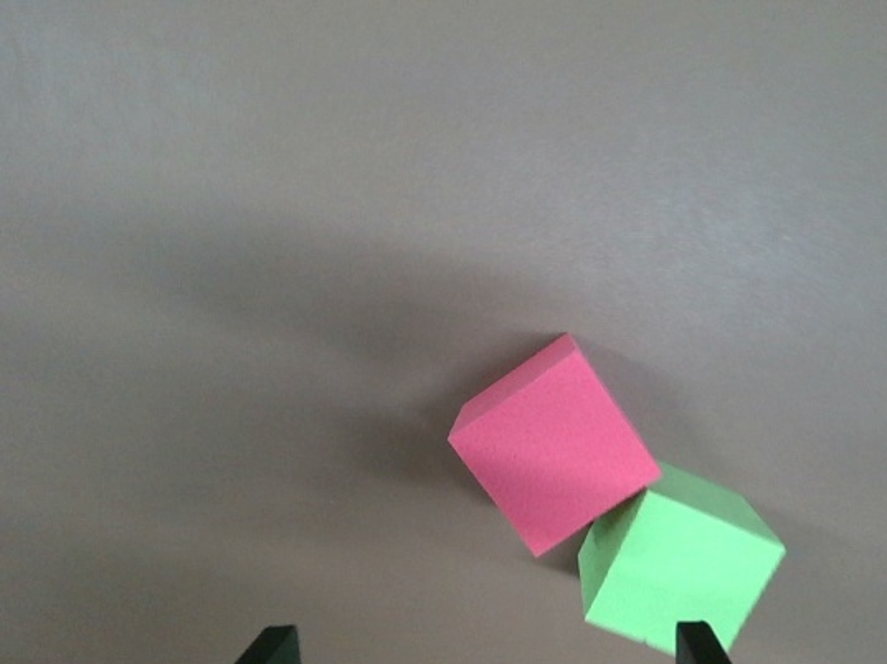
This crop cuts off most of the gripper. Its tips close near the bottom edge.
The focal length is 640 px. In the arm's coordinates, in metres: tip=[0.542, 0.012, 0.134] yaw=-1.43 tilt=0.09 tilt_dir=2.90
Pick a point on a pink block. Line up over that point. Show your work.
Pink block: pixel (545, 438)
Spot straight below the gripper: (508, 518)
Error right in the image ≈ 0.014 m
Error up in the image ≈ 0.031 m
Image right, in the arm's axes = (cos(yaw), sin(yaw)) = (cos(-1.43), sin(-1.43)) = (0.140, -0.990)
Image up, in the arm's axes = (-sin(yaw), cos(yaw)) = (0.990, 0.140)
Move = error right × image right + error up × image up = 0.014 × (0.140, -0.990) + 0.031 × (0.990, 0.140) = (0.033, -0.010) m
Goal = tip + move = (0.542, 0.012) + (0.033, -0.010) = (0.575, 0.002) m
Length of the move = √(0.033² + (-0.010)²) = 0.034 m
Lined up before the move (within 0.02 m)? 0.034 ≥ 0.02, so no
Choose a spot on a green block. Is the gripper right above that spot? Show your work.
Green block: pixel (681, 554)
Spot straight below the gripper: (508, 518)
Error right in the image ≈ 0.064 m
Error up in the image ≈ -0.014 m
Image right, in the arm's axes = (cos(yaw), sin(yaw)) = (cos(-1.43), sin(-1.43)) = (0.140, -0.990)
Image up, in the arm's axes = (-sin(yaw), cos(yaw)) = (0.990, 0.140)
Move = error right × image right + error up × image up = 0.064 × (0.140, -0.990) + (-0.014) × (0.990, 0.140) = (-0.005, -0.065) m
Goal = tip + move = (0.542, 0.012) + (-0.005, -0.065) = (0.537, -0.053) m
Length of the move = √((-0.005)² + (-0.065)²) = 0.065 m
Lined up (within 0.02 m)? 0.065 ≥ 0.02, so no
